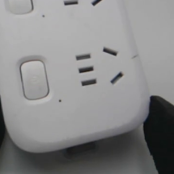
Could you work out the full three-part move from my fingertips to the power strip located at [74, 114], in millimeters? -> Left: 1mm, up: 18mm, back: 20mm
